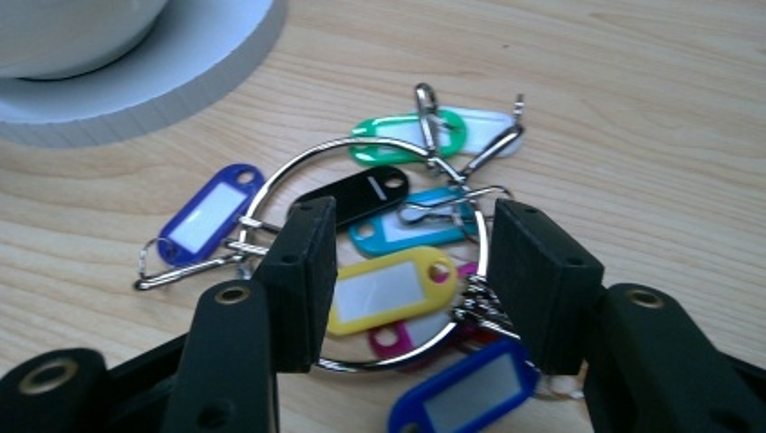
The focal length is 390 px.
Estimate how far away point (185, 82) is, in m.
0.164
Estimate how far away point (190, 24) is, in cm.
18.2
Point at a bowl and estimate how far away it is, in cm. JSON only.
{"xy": [65, 36], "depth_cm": 13.7}
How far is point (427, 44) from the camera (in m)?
0.192
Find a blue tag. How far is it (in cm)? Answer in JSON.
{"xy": [192, 233], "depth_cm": 14.2}
